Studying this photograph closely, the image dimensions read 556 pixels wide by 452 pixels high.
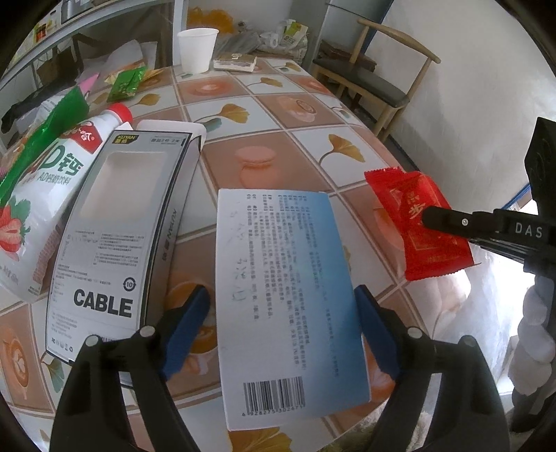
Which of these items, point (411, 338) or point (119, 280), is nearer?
point (411, 338)

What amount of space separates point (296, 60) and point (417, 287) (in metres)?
1.640

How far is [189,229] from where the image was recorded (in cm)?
13.9

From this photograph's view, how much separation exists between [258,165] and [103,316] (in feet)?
0.538

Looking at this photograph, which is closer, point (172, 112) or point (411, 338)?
point (411, 338)

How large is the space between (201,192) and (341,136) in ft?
0.585

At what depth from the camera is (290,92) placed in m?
0.280

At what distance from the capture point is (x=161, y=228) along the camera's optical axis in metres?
0.110

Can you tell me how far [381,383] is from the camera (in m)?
0.107

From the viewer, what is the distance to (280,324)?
0.089m

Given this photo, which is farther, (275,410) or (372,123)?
(372,123)

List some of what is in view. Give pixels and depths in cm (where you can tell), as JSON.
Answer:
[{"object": "blue-white box", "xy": [288, 299], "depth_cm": 9.6}, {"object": "milk bottle", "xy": [45, 181]}, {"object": "grey cable box", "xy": [115, 226]}]

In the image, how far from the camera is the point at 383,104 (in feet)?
1.994

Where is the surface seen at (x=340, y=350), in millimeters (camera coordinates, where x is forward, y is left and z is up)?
(87, -29, -54)

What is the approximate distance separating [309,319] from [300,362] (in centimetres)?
2.1

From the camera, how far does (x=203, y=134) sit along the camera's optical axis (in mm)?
181

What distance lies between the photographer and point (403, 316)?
0.446 feet

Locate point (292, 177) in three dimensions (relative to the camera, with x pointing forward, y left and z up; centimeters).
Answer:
(18.2, -1.2, 5.0)
